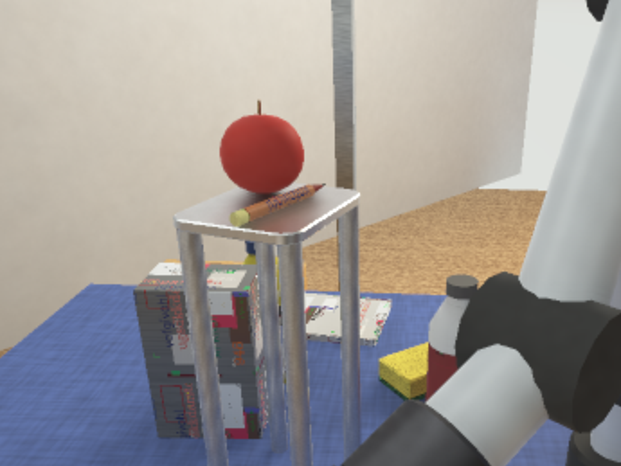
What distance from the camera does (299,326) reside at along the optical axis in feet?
1.416

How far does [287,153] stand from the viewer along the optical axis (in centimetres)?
47.1

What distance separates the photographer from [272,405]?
1.930 ft

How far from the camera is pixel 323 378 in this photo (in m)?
0.728

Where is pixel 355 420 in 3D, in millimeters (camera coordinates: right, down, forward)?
(39, 166, 553)

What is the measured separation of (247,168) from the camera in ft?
1.538

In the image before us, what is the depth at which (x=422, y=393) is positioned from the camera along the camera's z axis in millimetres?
672

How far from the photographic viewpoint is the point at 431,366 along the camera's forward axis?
60.3cm

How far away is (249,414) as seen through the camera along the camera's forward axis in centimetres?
61.9

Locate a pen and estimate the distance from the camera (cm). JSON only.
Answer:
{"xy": [272, 204], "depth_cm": 44.6}

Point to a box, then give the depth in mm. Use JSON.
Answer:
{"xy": [229, 342], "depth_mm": 596}

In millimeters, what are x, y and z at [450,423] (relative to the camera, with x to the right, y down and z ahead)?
(64, 87, 280)
